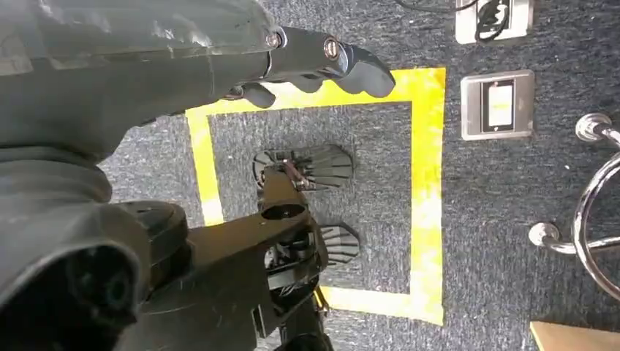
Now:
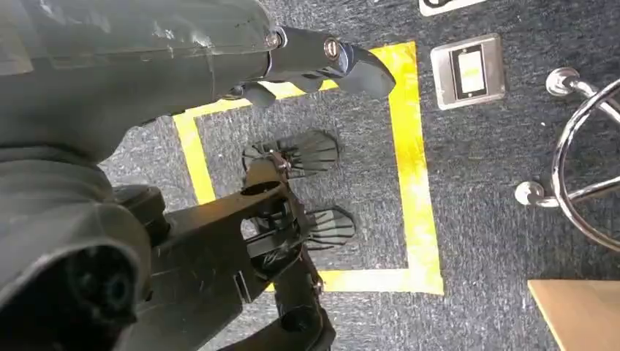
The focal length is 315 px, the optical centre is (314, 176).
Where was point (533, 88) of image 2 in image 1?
[561, 130]
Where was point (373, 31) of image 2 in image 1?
[405, 52]
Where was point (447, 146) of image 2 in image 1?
[465, 177]
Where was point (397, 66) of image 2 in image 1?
[425, 90]
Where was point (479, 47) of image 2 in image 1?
[511, 82]
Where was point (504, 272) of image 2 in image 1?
[507, 310]
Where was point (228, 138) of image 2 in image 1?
[240, 141]
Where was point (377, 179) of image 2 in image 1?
[389, 201]
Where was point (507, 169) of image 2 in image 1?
[523, 207]
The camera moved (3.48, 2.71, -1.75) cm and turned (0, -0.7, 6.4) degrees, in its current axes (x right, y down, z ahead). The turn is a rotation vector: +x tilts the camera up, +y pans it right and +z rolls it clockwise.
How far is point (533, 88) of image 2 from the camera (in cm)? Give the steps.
Same point in image 1: (561, 130)
Lens distortion: small
Without the rotation = (561, 130) rotated by (0, 0.7, -6.4) degrees = (561, 102)
Disparity in x = 561 − 533 = 28 px
Pixels from centre = 561 − 314 = 247 px
Depth = (focal length × move right − pixels from centre × move ahead) ÷ disparity = (315 × 3.48 − 247 × (-1.75)) ÷ 28 = (1096.2 − (-432.25)) ÷ 28 = 1528.45 ÷ 28 = 54.6 cm
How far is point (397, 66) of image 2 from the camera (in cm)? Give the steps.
Same point in image 1: (425, 90)
Lens distortion: small
Without the rotation = (425, 90) rotated by (0, 0.7, -6.4) degrees = (419, 78)
Disparity in x = 419 − 397 = 22 px
Pixels from centre = 419 − 314 = 105 px
Depth = (focal length × move right − pixels from centre × move ahead) ÷ disparity = (315 × 3.48 − 105 × (-1.75)) ÷ 22 = (1096.2 − (-183.75)) ÷ 22 = 1279.95 ÷ 22 = 58.2 cm
